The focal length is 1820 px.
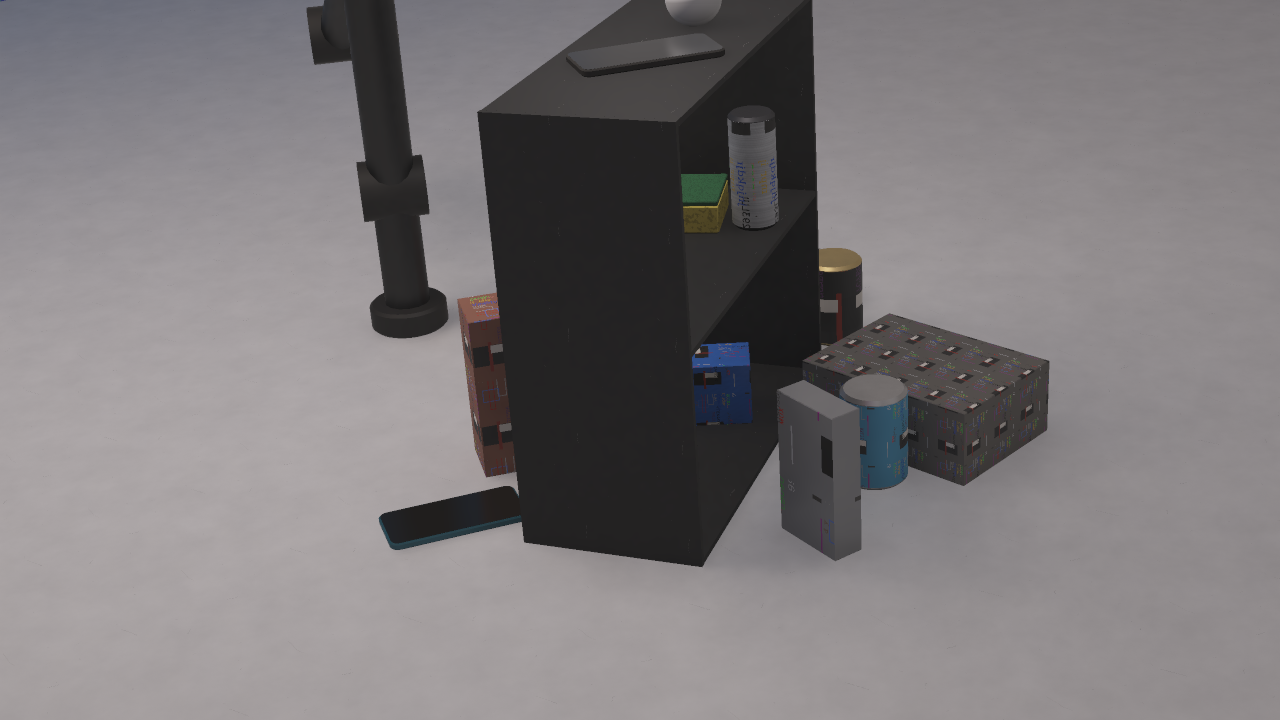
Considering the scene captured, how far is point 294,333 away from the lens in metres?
2.49

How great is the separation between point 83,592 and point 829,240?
122.4 centimetres

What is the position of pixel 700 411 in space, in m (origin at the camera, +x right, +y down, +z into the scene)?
(0.071, 0.061, 2.145)

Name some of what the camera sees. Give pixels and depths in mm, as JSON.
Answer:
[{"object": "box", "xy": [820, 469], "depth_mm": 1846}]

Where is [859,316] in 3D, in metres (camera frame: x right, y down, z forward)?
(0.283, -0.056, 2.339)

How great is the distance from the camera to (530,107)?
5.734 ft

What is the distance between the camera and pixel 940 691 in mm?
1662

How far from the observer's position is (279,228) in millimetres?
2871

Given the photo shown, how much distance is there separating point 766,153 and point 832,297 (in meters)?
0.34

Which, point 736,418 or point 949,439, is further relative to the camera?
point 736,418

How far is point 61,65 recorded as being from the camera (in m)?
3.85

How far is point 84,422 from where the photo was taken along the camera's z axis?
228.6cm

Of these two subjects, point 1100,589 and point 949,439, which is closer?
point 1100,589

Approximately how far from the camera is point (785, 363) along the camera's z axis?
2.28 metres

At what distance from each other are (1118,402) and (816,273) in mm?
390

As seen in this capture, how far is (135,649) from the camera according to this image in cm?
181.3

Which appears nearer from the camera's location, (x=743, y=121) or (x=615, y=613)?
(x=615, y=613)

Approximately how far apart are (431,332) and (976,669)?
1.03m
